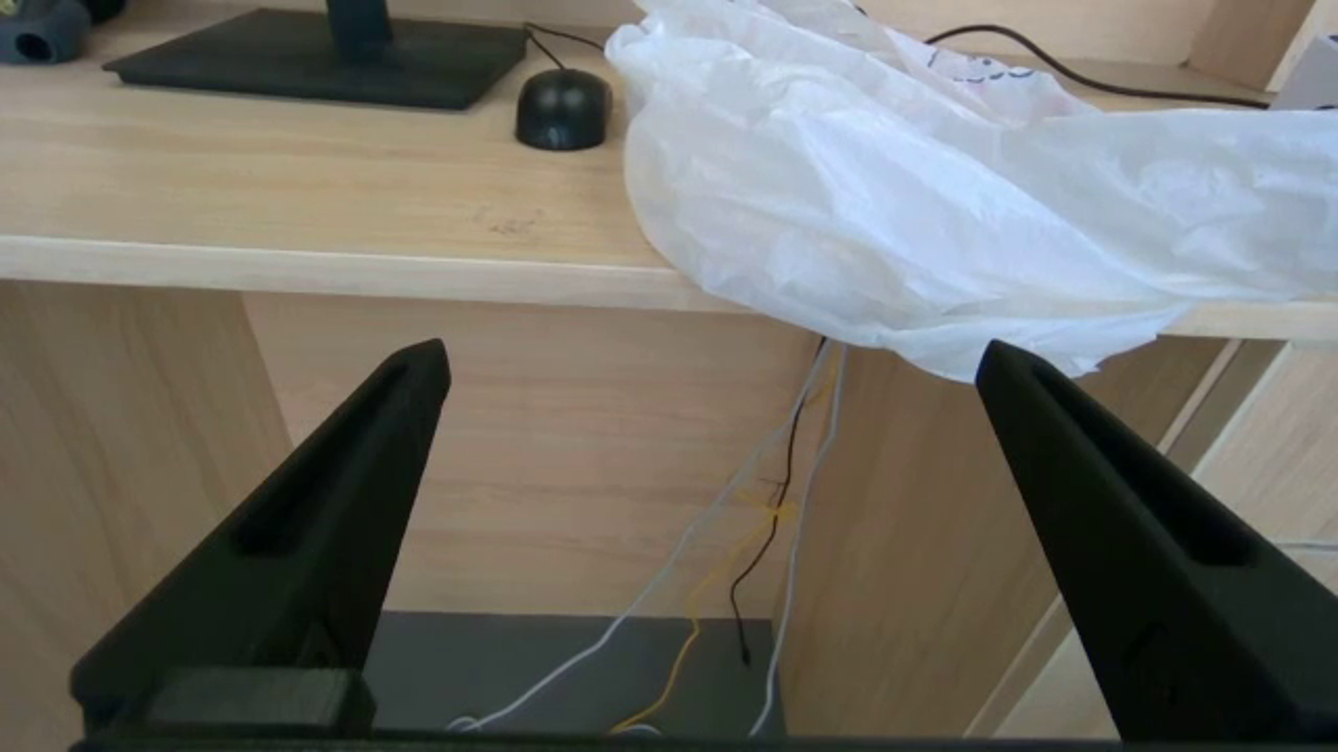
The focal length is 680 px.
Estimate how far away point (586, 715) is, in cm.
101.1
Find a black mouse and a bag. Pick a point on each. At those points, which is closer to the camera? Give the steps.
Black mouse: at (559, 109), depth ≈ 36.0 cm
Bag: at (943, 189), depth ≈ 20.8 cm
Comparison: 20.8 < 36.0
Answer: bag
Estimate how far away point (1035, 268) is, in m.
0.209
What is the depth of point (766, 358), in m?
0.843
